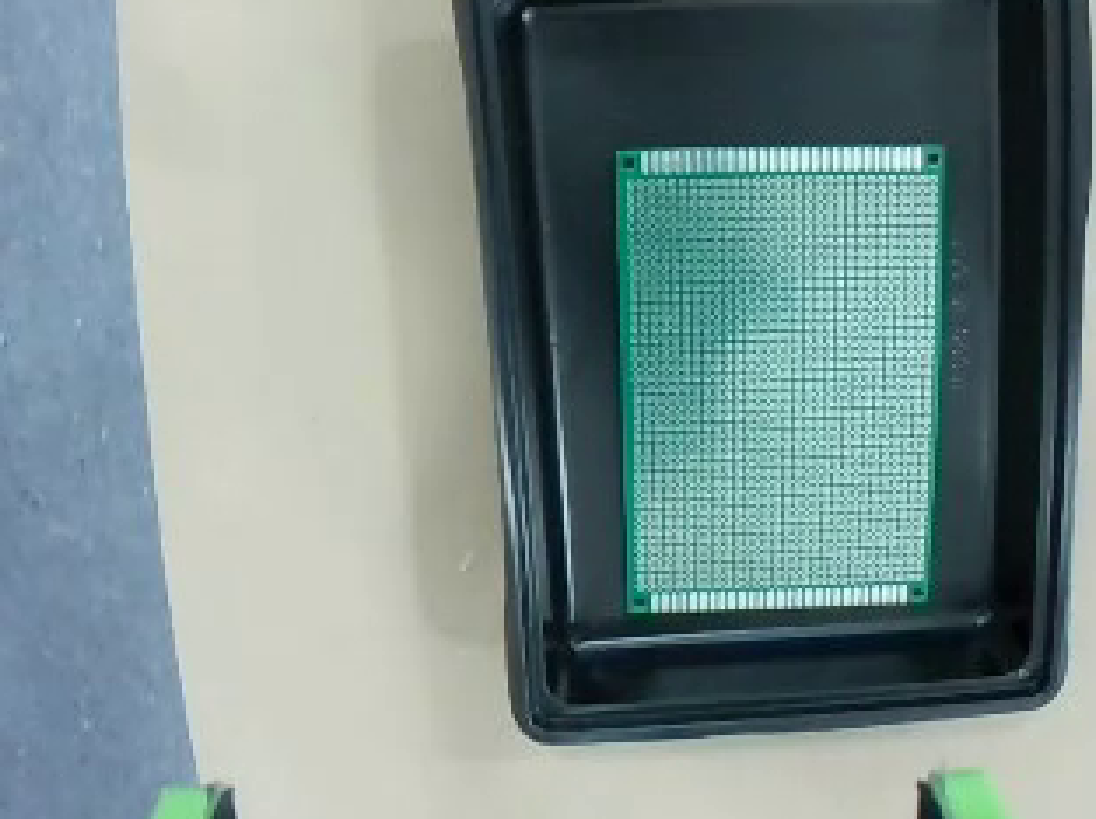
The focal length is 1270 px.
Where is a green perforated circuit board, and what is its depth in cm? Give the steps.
Position in the image: (775, 264)
Opposite edges: (780, 148), (780, 607)
Span in pixels = 607 − 148 = 459 px
Actual span ≈ 11.8 cm
Distance = focal length × actual span / span in pixels = 1270 × 11.8 / 459 = 32.6 cm
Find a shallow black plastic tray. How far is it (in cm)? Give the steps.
Position in the image: (614, 43)
Opposite edges: (493, 342), (1080, 307)
Span in pixels = √((1080 − 493)² + (342 − 307)²) = 588 px
Actual span ≈ 13.5 cm
Distance = focal length × actual span / span in pixels = 1270 × 13.5 / 588 = 29.2 cm
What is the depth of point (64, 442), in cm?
124.5
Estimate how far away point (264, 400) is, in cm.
31.7
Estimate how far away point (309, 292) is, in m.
0.308
